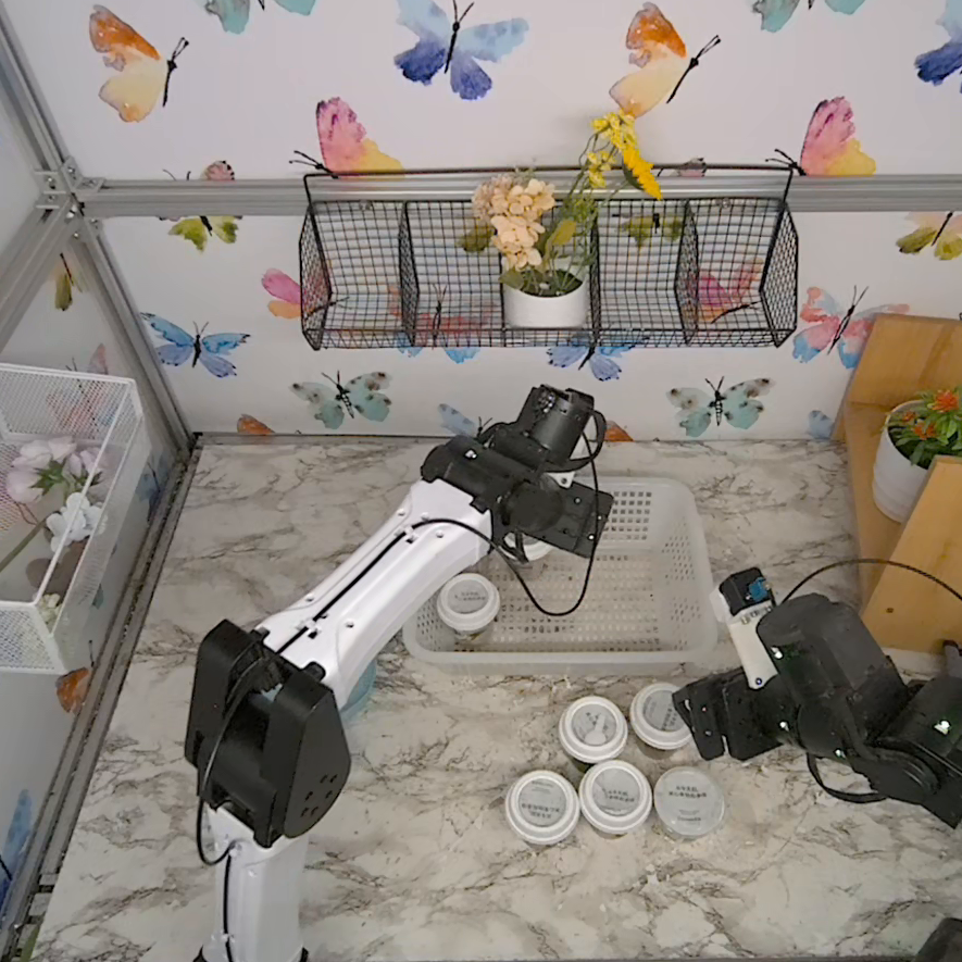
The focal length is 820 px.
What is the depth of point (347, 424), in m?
1.249
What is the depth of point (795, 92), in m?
0.897
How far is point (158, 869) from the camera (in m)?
0.846
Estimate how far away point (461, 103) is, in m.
0.901
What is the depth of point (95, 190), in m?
0.939
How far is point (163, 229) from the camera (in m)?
1.006
